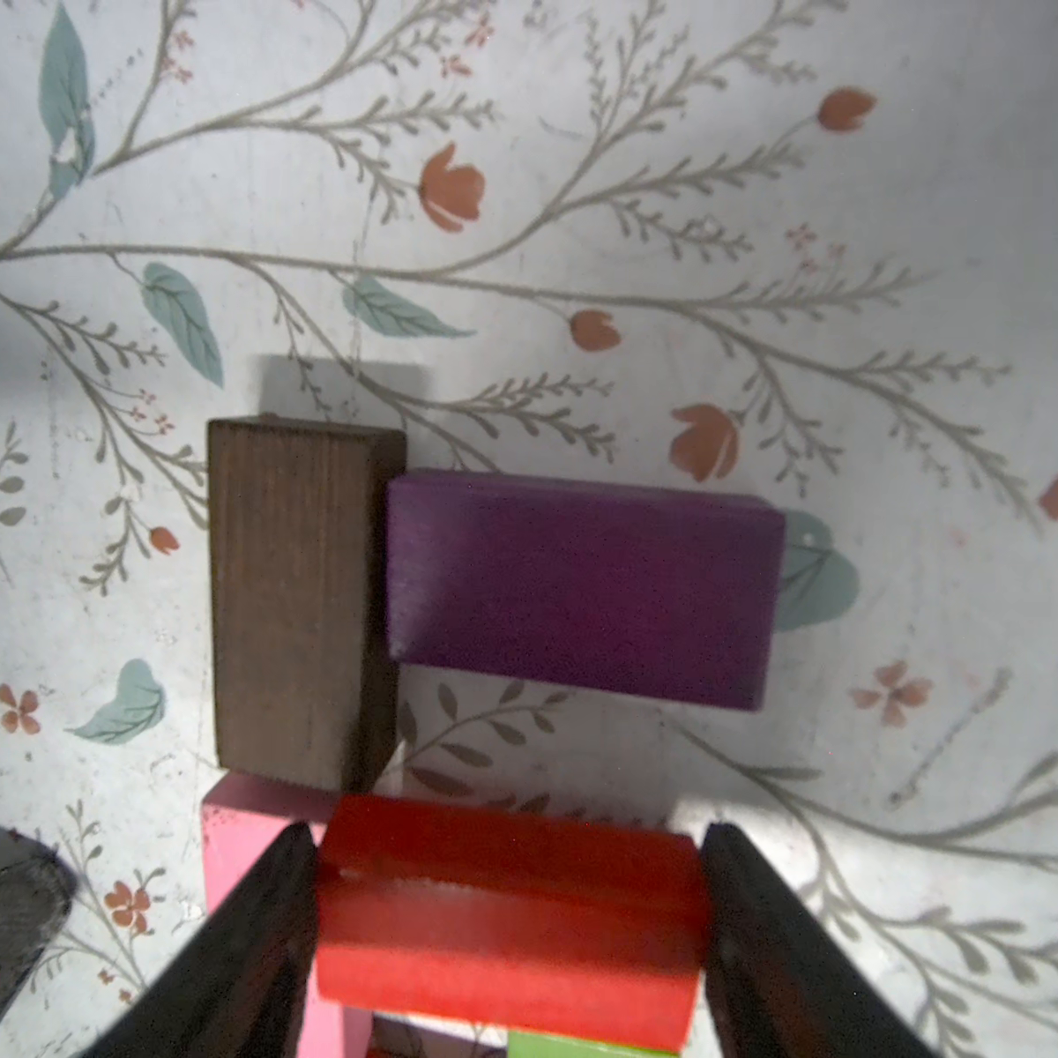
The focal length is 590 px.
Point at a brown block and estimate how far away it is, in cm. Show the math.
Pixel: (294, 596)
Endpoints: (211, 601), (384, 607)
Size in pixels = sqrt((384 - 211)^2 + (607 - 601)^2) = 173 px
Actual size ≈ 3.0 cm
Depth = focal length * actual size / size in pixels = 590 * 3.0 / 173 = 10.2 cm
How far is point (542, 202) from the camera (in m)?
0.094
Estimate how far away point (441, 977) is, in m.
0.091
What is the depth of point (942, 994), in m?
0.105
